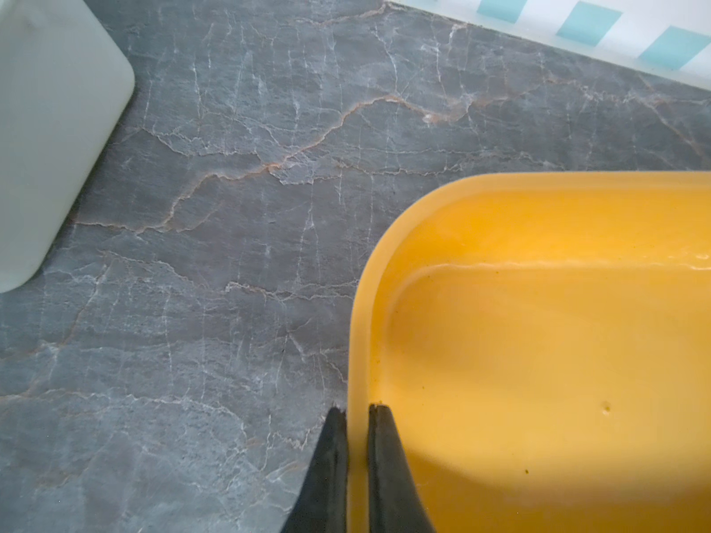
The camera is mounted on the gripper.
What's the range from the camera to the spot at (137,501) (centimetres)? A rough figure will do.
Relative to the camera, the spot at (137,501) sits at a depth of 14 centimetres.

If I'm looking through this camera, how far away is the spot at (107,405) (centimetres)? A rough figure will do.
From the viewpoint of this photo, the spot at (107,405) is 14 centimetres away.

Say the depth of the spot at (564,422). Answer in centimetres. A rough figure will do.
From the viewpoint of this photo, the spot at (564,422) is 15 centimetres away.

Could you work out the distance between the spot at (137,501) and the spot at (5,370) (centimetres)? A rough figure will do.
The spot at (137,501) and the spot at (5,370) sit about 9 centimetres from each other.

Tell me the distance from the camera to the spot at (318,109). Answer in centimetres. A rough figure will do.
Along the camera's viewing axis, the spot at (318,109) is 18 centimetres out.

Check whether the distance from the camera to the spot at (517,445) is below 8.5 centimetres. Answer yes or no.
no

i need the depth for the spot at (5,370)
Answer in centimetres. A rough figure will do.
The camera depth at the spot at (5,370) is 15 centimetres.

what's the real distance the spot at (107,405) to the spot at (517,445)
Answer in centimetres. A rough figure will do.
Between the spot at (107,405) and the spot at (517,445), the distance is 20 centimetres.

